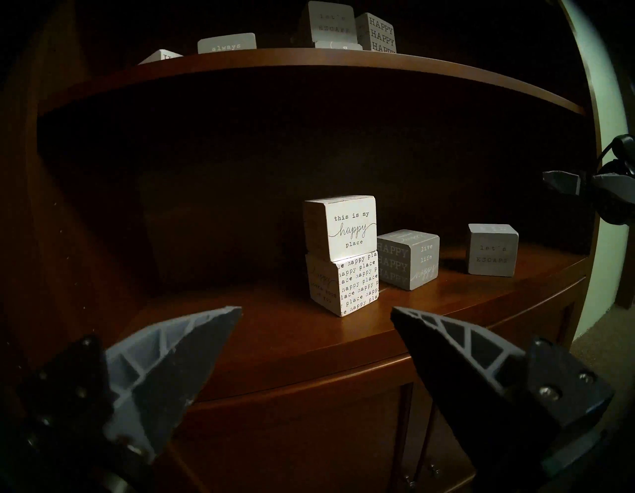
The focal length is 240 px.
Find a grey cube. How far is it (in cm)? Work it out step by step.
Location: (493, 250)
Endpoints: (468, 248), (517, 251)
Size in pixels = sqrt((517 - 468)^2 + (251 - 248)^2) = 49 px
True size: about 8.0 cm
Depth = focal length * true size / size in pixels = 240 * 8.0 / 49 = 39.2 cm
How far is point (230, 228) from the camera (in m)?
0.497
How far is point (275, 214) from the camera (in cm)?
51.3
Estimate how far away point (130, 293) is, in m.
0.363
